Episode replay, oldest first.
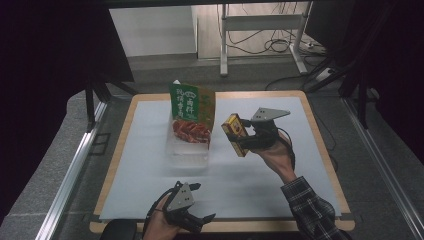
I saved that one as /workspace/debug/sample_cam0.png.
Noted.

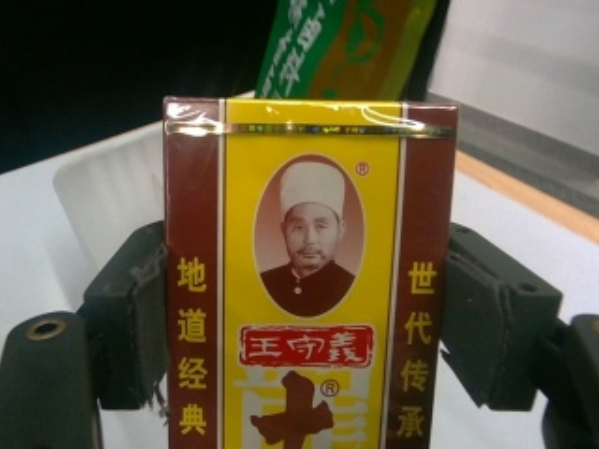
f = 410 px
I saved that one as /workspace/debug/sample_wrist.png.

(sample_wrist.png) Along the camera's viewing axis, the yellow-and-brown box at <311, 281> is 8.3 cm out.
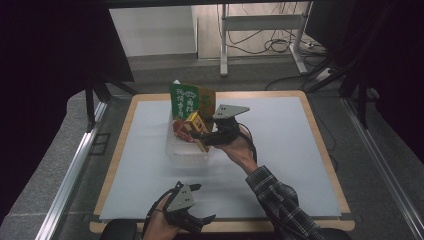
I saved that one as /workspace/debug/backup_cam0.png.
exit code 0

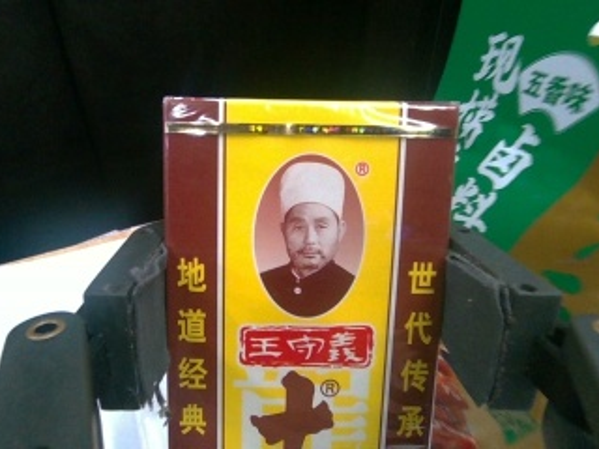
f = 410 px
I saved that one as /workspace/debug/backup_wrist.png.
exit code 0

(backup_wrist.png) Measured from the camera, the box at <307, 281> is 8.7 cm away.
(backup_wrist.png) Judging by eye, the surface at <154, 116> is 109.6 cm from the camera.
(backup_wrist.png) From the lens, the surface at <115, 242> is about 39.1 cm away.
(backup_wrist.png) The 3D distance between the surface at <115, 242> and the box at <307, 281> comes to 35.7 cm.
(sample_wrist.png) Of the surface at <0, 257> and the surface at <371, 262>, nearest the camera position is the surface at <371, 262>.
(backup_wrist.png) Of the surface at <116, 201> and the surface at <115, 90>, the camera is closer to the surface at <115, 90>.
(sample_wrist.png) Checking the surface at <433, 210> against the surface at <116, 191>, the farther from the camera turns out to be the surface at <116, 191>.
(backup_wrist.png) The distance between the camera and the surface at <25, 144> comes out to 96.1 cm.
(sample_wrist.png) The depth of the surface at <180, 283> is 8.1 cm.
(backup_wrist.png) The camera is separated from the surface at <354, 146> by 8.4 cm.
